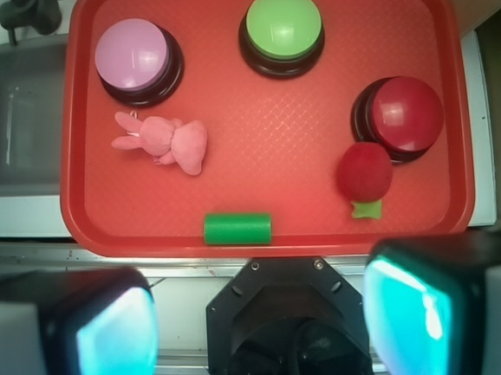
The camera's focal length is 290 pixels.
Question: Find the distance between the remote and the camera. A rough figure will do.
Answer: The camera can't see the remote from here.

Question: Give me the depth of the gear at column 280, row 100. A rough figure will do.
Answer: I don't see the gear anywhere in the frame.

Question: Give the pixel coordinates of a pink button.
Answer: column 132, row 55

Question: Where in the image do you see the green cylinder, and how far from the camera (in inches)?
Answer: column 237, row 228, 10 inches

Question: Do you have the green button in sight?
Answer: Yes.

